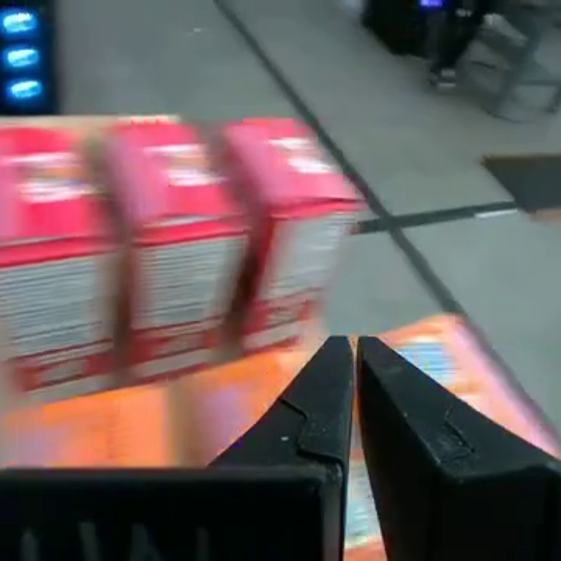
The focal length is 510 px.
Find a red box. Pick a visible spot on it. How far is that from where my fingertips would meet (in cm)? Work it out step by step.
Where the fingertips would meet: at (364, 365), depth: about 10.9 cm
Red box: at (306, 204), depth: about 22.9 cm
Ahead = object depth - fingertip depth = 22.9 - 10.9 = 12.0 cm
Right of the fingertips: about -1.4 cm
Down from the fingertips: about -5.2 cm
Distance = sqrt(ahead^2 + right^2 + down^2) = sqrt(12.0^2 + (-1.4)^2 + (-5.2)^2) = 13.2 cm
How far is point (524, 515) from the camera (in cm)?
4.2
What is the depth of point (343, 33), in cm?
325.9
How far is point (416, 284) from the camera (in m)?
1.80
